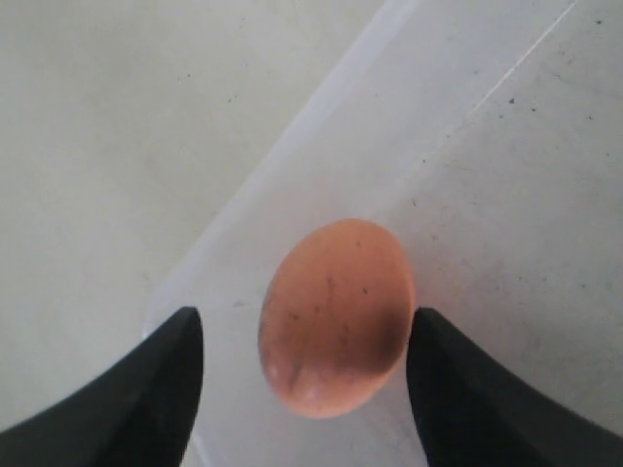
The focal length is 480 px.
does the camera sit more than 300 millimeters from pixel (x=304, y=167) no
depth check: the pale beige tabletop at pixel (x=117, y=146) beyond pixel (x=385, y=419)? yes
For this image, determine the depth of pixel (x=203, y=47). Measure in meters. Looks like 0.229 meters.
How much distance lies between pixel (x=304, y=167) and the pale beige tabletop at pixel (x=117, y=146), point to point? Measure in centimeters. Close to 12.7 centimeters.
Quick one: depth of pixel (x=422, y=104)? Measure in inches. Around 6.4 inches.
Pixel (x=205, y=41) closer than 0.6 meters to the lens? yes
